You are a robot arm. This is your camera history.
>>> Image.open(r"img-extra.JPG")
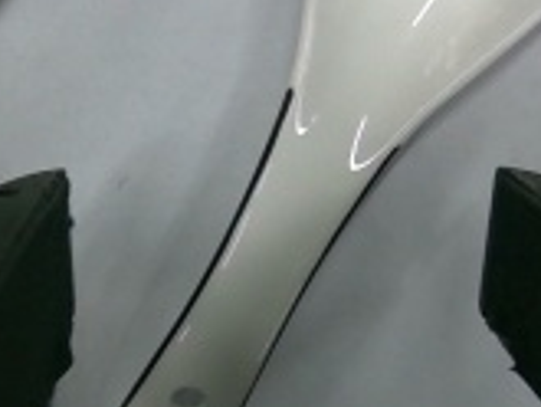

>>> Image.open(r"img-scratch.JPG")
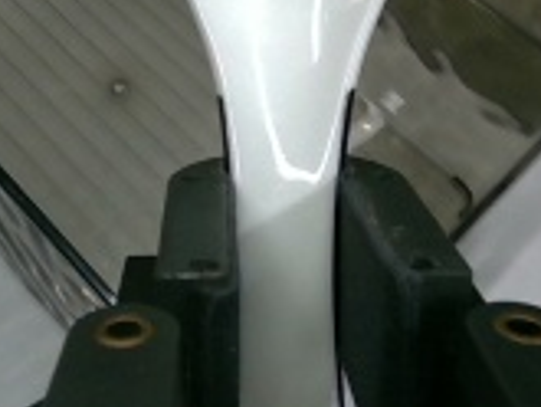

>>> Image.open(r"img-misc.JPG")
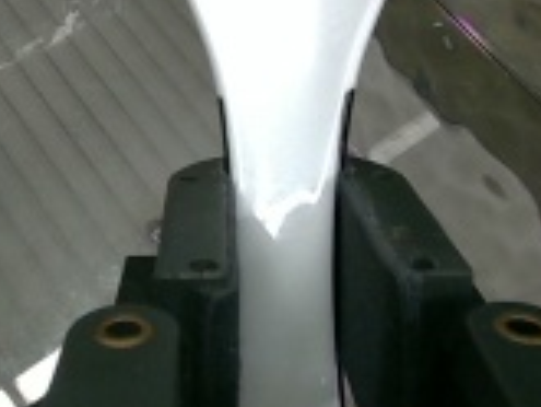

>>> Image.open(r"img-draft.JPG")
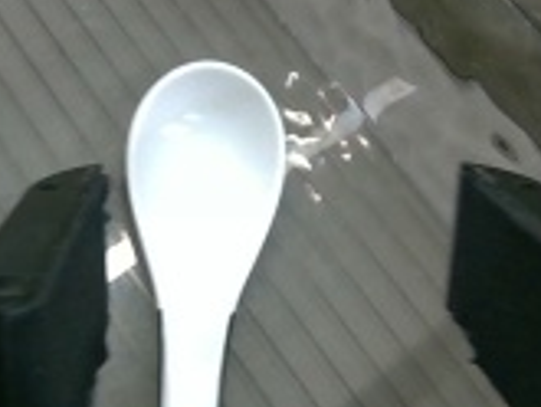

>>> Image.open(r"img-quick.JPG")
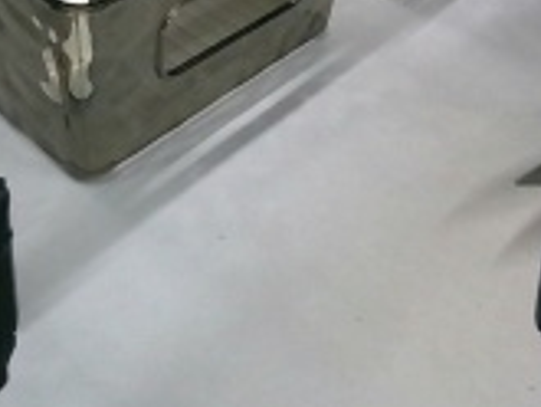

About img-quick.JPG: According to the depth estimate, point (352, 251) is twenty-five centimetres from the camera.
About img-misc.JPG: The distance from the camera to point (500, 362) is seven centimetres.
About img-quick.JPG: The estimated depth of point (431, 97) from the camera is thirty-one centimetres.
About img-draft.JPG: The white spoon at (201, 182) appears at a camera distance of nineteen centimetres.
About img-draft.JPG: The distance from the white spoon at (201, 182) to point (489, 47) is eight centimetres.
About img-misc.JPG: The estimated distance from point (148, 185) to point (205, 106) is four centimetres.
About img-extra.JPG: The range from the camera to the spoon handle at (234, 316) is twelve centimetres.
